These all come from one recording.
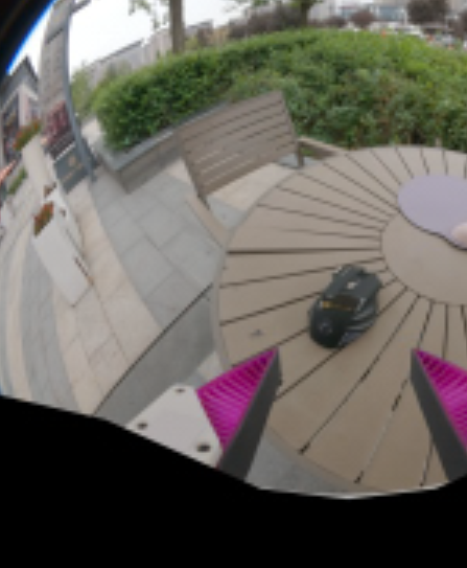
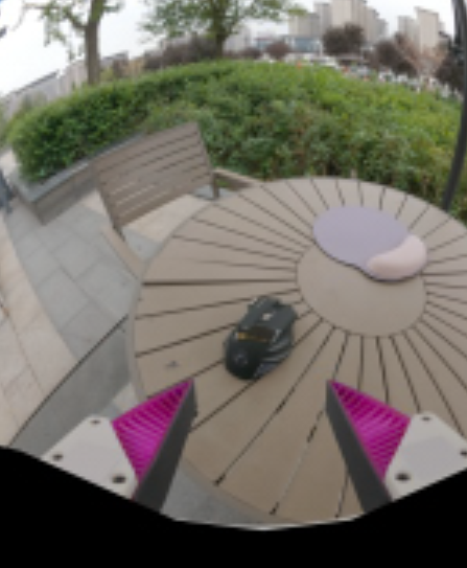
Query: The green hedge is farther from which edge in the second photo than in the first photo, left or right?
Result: right
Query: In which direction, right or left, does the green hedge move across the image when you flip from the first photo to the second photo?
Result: left
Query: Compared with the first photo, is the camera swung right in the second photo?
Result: yes
